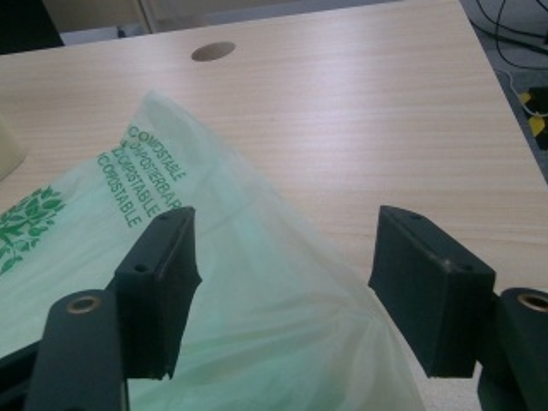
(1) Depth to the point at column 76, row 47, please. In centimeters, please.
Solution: Roughly 50.9 cm
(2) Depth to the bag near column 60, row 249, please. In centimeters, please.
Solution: Roughly 21.2 cm
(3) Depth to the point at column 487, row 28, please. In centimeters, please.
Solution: Roughly 169.3 cm
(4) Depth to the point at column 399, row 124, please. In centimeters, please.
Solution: Roughly 25.2 cm
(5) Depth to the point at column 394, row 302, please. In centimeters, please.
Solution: Roughly 9.4 cm
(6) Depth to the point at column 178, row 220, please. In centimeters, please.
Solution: Roughly 9.1 cm
